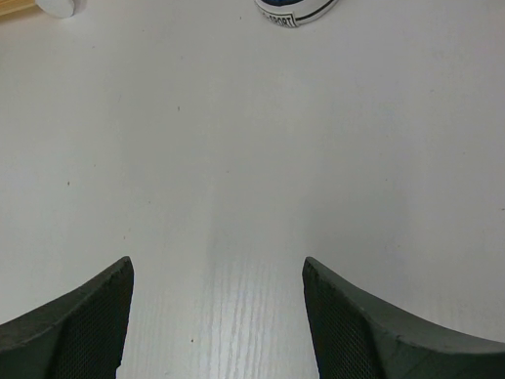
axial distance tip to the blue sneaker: 20.0 cm.
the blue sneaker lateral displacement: 5.2 cm right.
